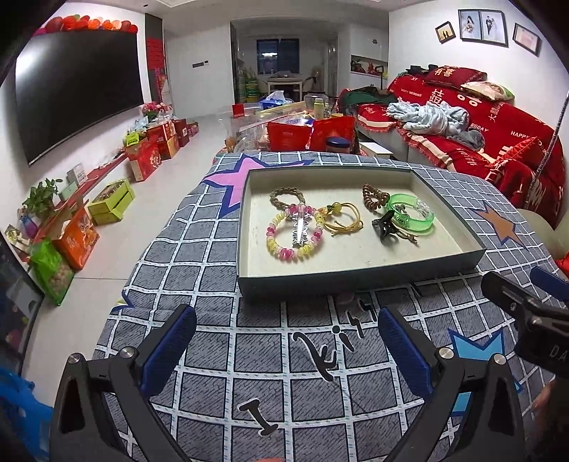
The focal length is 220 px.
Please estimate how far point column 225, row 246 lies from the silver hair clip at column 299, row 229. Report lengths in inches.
Straight line: 3.5 in.
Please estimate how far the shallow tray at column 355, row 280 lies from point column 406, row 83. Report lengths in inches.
Straight line: 117.0 in.
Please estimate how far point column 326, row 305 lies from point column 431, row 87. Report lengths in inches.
Straight line: 101.0 in.
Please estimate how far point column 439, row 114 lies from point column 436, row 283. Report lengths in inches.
Straight line: 62.0 in.
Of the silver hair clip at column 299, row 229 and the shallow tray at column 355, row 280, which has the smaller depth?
The shallow tray is closer.
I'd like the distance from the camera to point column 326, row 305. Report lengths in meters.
Maybe 0.188 m.
